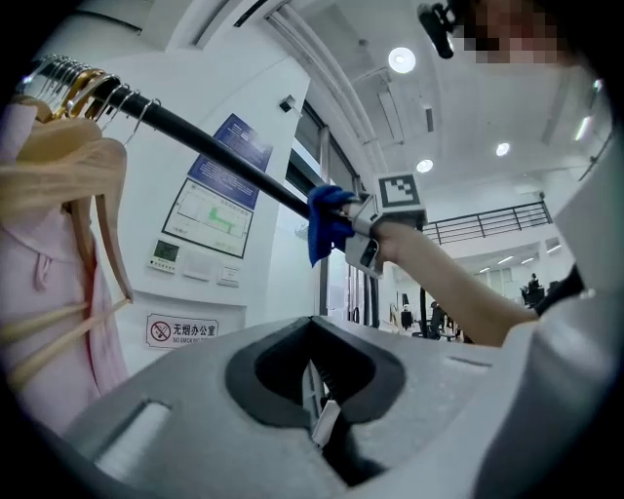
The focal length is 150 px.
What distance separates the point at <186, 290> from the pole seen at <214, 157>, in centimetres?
The real-world distance between the point at <186, 290> and the pole seen at <214, 157> is approximately 42.1 centimetres.
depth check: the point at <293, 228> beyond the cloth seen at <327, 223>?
Yes
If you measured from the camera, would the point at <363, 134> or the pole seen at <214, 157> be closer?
Of the point at <363, 134> and the pole seen at <214, 157>, the camera is closer to the pole seen at <214, 157>.
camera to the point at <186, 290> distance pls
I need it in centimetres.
The point at <186, 290> sits 35.8 centimetres from the camera.
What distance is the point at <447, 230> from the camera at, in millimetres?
The depth of the point at <447, 230> is 3661 millimetres.
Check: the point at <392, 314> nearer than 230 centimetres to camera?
No
